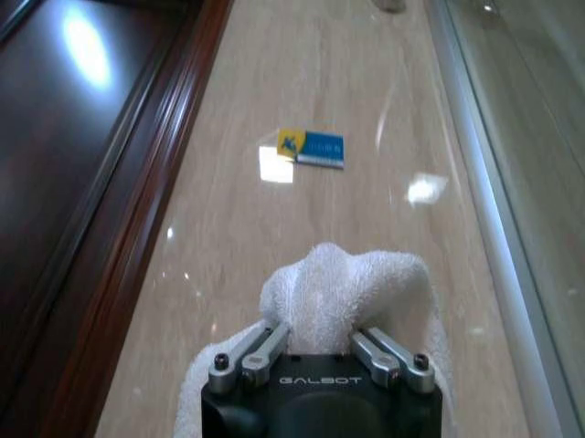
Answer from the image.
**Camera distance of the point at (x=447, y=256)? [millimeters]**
Approx. 430 millimeters.

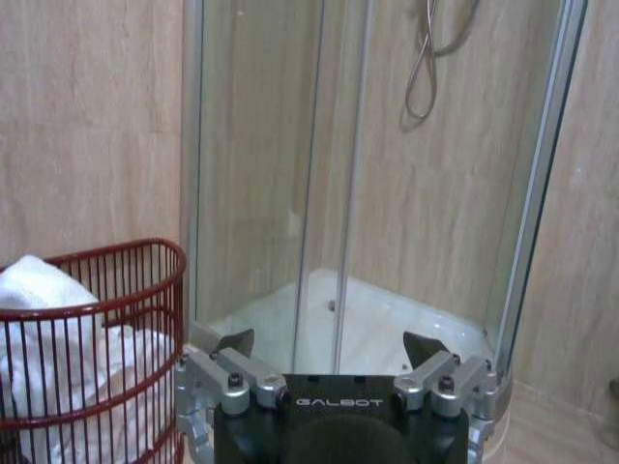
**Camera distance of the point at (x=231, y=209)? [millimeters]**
Approx. 832 millimeters.

